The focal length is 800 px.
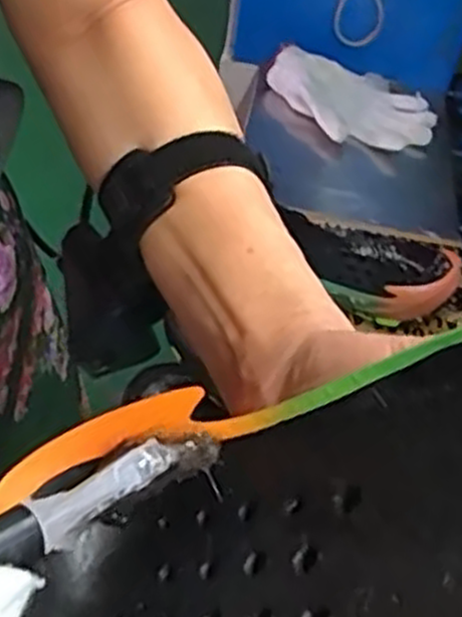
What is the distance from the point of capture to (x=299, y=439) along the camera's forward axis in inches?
8.71

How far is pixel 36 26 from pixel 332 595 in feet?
0.902

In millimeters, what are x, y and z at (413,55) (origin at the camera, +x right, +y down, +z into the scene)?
(225, -310, 952)

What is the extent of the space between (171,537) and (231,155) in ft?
0.480

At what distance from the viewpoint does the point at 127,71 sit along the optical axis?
337 millimetres

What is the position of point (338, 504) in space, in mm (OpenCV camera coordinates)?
(26, 46, 206)

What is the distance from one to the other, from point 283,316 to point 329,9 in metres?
0.744

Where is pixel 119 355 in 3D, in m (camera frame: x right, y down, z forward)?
(-0.046, 0.018, 0.338)

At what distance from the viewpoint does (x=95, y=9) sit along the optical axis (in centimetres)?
34.0

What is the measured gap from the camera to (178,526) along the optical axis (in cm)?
24.5

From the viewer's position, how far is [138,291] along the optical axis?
332 mm

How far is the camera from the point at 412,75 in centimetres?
97.3

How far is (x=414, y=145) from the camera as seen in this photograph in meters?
0.883

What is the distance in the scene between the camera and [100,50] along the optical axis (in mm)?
345

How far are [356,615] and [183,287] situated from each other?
14.6cm

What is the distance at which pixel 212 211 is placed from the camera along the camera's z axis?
0.299m

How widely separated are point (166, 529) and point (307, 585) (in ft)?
0.203
